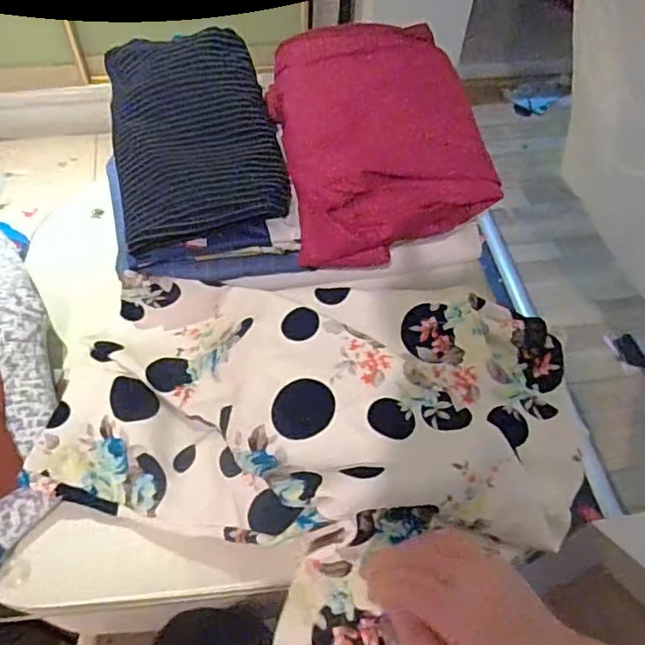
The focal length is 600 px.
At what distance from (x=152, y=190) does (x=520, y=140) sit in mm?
1361

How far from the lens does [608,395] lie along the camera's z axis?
3.984 feet

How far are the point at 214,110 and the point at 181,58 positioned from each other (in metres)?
0.065

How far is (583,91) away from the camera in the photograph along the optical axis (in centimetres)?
75.8

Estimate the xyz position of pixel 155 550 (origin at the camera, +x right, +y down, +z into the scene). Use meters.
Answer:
(-0.150, 0.204, 0.535)

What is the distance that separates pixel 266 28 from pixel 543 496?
4.390 feet

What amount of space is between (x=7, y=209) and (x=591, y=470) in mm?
1431

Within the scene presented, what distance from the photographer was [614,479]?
1169 millimetres

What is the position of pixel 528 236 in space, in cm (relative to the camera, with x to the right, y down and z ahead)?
(47.9, -20.0, 138.9)

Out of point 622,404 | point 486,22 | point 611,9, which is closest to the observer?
point 611,9

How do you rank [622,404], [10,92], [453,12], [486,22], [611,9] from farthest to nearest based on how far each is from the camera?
[10,92] > [486,22] > [453,12] > [622,404] > [611,9]

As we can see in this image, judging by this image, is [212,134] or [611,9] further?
[611,9]

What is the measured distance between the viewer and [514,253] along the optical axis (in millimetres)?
1419

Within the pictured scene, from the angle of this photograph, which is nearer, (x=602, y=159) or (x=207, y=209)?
(x=207, y=209)

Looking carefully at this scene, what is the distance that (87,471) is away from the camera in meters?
0.541

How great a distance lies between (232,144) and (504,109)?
1.276 meters

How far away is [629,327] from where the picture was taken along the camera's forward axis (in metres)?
1.262

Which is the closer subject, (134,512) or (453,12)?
(134,512)

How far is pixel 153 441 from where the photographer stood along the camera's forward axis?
1.818 ft

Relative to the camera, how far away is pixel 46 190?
5.016 ft

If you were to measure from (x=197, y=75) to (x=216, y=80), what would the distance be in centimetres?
1.9

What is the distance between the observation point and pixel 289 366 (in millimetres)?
498

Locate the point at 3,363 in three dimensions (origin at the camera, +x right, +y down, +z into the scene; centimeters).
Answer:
(-30.5, 3.9, 57.1)
